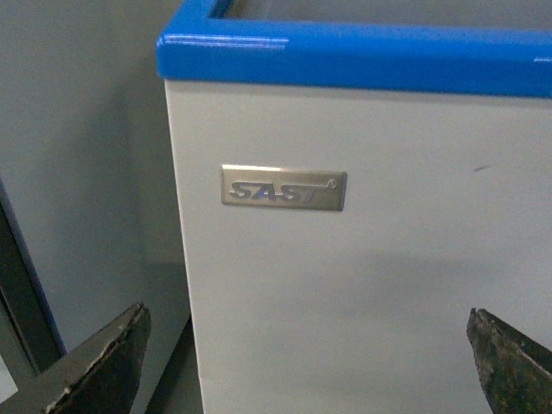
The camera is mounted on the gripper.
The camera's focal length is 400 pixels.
does the gripper need to shift left to line up with the fridge seen at <403, 311>
Answer yes or no.

no

how far forward must the claw go to be level with the fridge seen at <403, 311>
Measure in cm.

13.1

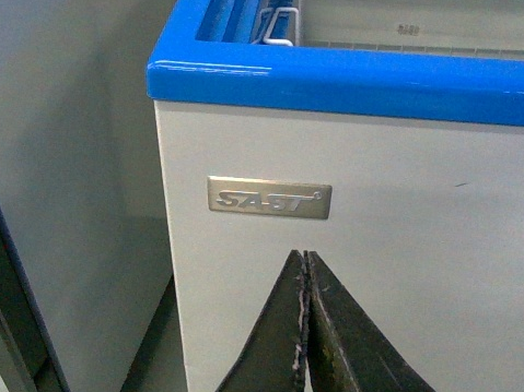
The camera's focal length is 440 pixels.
how far forward must the claw go to be level with the SAST badge seen at <270, 197>
Measure in cm.

14.3

